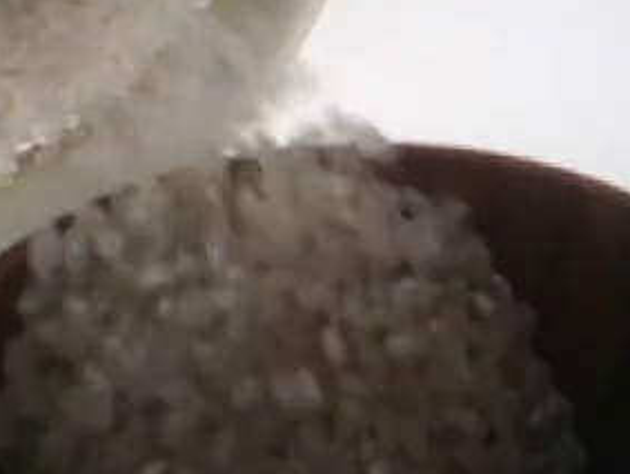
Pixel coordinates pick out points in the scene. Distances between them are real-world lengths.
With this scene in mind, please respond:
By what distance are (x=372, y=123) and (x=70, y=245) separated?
0.168 metres

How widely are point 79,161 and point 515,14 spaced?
14.6 centimetres

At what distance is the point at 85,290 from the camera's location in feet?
0.346

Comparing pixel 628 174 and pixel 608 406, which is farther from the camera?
pixel 628 174

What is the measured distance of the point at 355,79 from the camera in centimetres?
25.7

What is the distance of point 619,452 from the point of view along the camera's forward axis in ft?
0.373

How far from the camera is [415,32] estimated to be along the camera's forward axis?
0.849 feet

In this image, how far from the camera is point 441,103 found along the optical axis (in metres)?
0.280

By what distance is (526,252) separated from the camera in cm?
12.0

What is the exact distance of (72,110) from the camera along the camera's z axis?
16.2 cm

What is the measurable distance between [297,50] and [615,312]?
0.075 m

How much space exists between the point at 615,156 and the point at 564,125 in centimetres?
3.5

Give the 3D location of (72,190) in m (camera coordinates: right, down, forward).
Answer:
(-0.036, -0.007, 0.166)

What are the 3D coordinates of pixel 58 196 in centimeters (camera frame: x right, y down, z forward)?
(-3.8, -0.6, 16.5)

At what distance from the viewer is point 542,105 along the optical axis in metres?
0.304

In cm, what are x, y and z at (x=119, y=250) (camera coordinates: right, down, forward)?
(-1.9, 0.1, 10.7)

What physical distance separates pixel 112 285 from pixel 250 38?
0.231 feet

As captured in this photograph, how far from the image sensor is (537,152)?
318 mm
